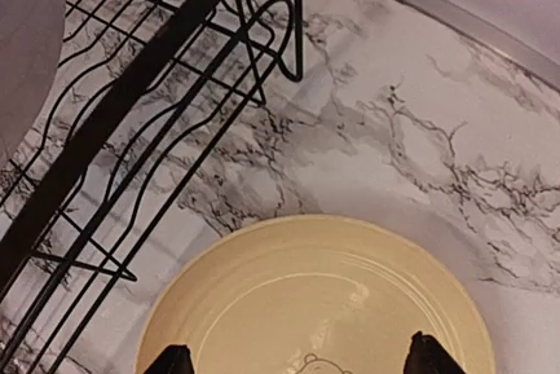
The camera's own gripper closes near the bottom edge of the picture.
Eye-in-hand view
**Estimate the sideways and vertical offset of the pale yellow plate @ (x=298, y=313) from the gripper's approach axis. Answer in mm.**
right 3 millimeters, down 111 millimeters

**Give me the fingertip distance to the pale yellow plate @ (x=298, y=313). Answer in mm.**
roughly 158 millimeters

